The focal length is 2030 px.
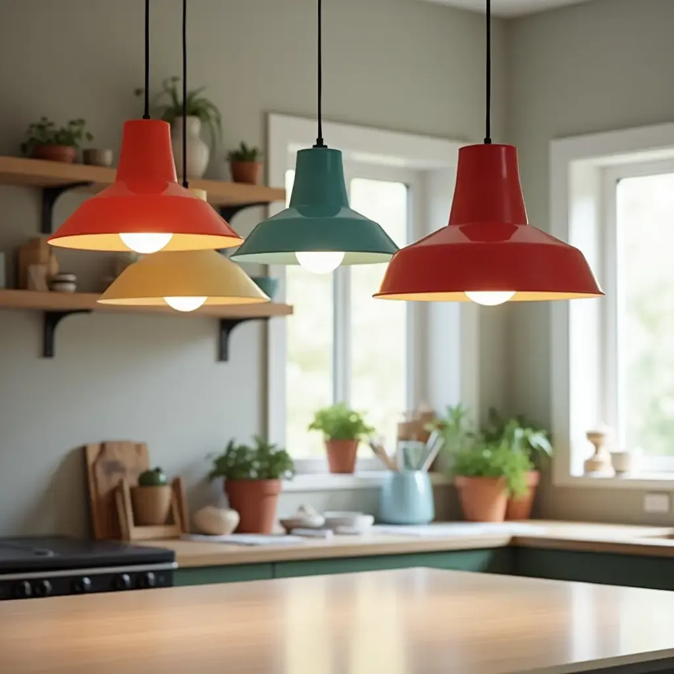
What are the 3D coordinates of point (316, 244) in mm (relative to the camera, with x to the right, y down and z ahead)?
(-42, -192, 4217)

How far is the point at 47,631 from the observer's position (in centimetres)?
389

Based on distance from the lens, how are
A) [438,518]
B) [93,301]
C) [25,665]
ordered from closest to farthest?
[25,665] → [93,301] → [438,518]

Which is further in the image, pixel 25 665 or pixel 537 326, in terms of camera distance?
pixel 537 326

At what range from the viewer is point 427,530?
7713mm

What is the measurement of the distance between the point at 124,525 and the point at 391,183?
267 centimetres

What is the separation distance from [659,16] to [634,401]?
162 cm

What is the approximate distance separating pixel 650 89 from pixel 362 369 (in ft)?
5.62

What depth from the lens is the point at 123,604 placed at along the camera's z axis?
176 inches

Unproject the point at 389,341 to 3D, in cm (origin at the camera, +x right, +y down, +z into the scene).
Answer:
(23, 2, 891)

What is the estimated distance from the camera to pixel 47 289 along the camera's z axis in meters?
6.69

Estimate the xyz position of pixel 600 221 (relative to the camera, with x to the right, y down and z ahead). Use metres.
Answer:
(1.14, -0.50, 8.76)

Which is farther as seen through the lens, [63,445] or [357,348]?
[357,348]

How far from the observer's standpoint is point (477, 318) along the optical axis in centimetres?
890

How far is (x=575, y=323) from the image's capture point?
28.3 ft

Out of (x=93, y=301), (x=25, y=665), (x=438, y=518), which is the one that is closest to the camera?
(x=25, y=665)

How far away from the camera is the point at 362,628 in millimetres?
3871

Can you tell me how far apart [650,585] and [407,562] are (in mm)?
854

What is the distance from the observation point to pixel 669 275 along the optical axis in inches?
332

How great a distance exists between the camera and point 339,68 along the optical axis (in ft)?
27.1

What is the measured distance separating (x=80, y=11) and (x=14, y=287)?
105 centimetres

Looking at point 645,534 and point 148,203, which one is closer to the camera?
point 148,203

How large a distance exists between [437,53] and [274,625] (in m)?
5.21
